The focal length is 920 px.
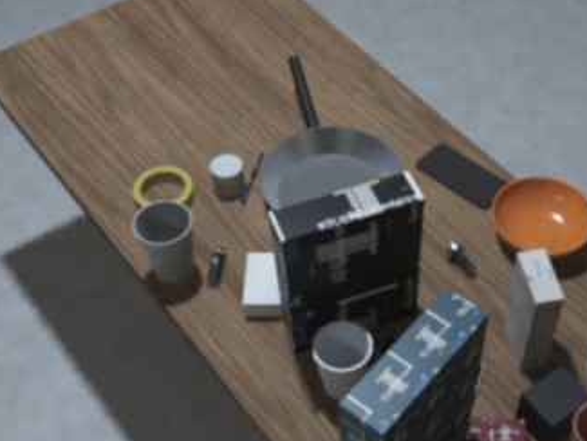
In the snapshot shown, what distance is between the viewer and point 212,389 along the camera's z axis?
2.054 metres

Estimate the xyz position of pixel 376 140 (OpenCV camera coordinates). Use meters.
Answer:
(0.145, -0.140, 1.606)

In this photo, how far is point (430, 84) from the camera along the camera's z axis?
2681 mm

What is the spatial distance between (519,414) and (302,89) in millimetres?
720

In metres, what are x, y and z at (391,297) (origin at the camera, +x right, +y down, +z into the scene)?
(0.144, 0.113, 1.352)

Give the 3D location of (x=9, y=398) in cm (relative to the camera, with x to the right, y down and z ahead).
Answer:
(-61.9, 39.2, 207.6)

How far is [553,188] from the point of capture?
4.978ft

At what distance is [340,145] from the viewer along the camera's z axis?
5.378 feet

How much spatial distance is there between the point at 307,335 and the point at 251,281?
140 millimetres

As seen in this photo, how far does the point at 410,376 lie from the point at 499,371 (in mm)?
388

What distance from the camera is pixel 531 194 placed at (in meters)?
1.527

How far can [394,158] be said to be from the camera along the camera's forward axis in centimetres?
157.6

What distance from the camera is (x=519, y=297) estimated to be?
1281 millimetres

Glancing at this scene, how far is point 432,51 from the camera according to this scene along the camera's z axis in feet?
9.107

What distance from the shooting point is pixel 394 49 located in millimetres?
2790
